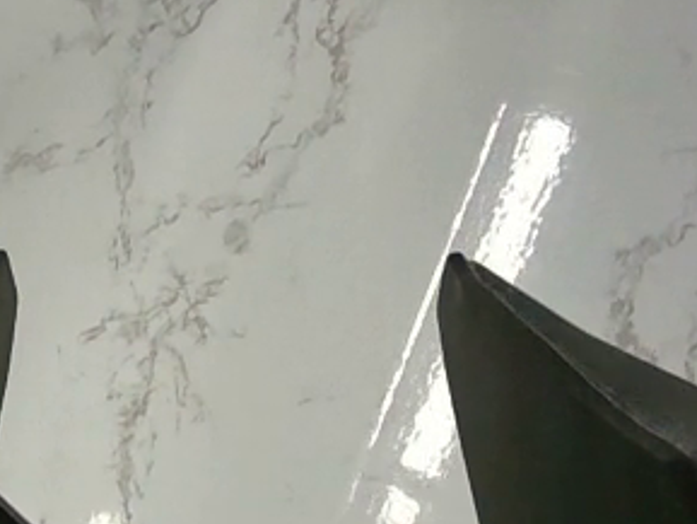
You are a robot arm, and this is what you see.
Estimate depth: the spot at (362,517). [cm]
34.7 centimetres.
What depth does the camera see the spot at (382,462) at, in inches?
13.5 inches.
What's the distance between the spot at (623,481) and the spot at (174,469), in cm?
32.3 centimetres.
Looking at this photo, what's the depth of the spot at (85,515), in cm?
41.5 centimetres.
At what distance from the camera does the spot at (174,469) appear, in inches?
15.3 inches.
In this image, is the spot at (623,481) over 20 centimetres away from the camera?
No.
